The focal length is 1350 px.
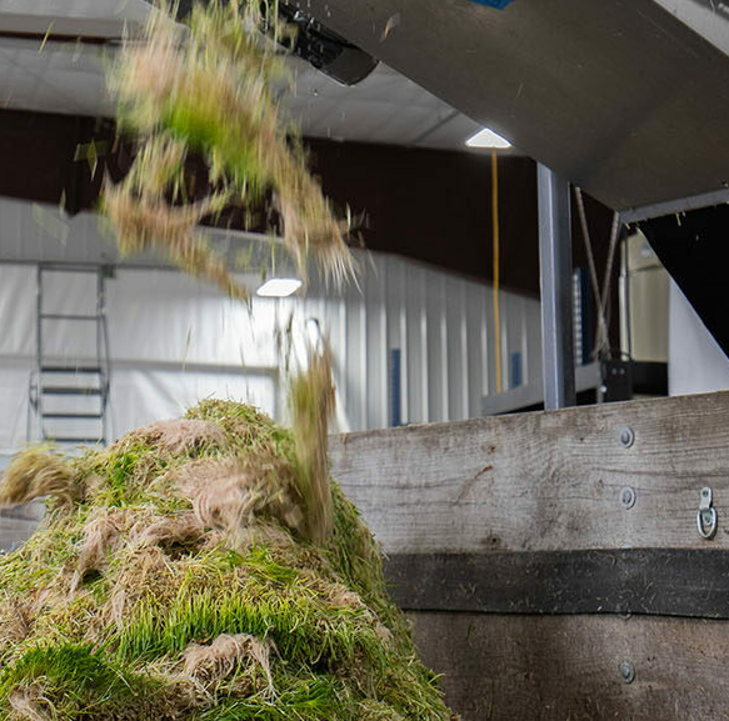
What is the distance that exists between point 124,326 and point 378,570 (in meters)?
13.8

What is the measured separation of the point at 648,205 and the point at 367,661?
139cm

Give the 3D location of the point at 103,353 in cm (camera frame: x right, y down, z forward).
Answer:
(-303, -9, 1549)

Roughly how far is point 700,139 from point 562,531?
90 cm

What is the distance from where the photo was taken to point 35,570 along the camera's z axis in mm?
2280

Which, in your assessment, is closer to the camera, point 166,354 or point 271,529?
point 271,529

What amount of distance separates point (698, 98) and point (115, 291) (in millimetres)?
13793

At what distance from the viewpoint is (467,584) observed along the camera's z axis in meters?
2.51

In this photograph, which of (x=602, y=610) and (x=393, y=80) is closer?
(x=602, y=610)

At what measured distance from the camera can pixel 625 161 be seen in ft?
9.47

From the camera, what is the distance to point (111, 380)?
618 inches

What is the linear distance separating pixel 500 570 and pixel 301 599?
1.66 ft

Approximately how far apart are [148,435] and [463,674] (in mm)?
741

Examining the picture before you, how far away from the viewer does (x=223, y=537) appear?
7.16 feet

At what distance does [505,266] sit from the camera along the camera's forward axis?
627 inches

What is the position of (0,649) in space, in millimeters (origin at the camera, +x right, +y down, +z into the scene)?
(-568, 451, 2053)

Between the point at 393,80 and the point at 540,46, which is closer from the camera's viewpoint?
the point at 540,46

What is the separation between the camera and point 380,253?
1617cm

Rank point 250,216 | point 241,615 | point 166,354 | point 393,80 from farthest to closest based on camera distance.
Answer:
point 166,354 → point 393,80 → point 250,216 → point 241,615

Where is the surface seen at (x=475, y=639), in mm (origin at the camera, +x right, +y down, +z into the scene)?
(206, 516, 2498)

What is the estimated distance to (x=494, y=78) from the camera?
2.70 m

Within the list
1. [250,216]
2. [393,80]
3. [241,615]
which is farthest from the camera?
[393,80]

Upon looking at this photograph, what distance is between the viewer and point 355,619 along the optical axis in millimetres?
2126
